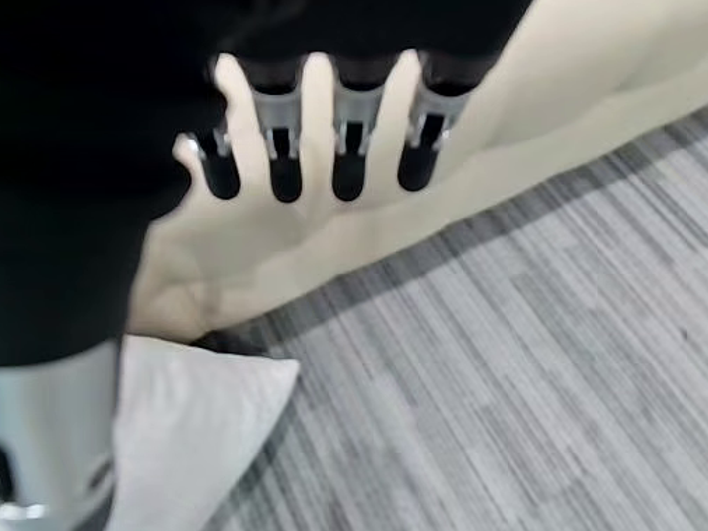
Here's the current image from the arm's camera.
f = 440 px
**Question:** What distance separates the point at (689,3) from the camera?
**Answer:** 0.525 m.

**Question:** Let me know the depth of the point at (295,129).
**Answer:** 0.161 m.

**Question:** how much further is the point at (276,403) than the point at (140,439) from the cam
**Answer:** 0.120 m.

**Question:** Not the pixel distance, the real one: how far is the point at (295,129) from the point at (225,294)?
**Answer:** 0.333 m.

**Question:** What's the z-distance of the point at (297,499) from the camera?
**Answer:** 0.523 m.

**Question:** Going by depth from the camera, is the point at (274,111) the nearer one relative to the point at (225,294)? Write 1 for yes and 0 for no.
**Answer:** 1

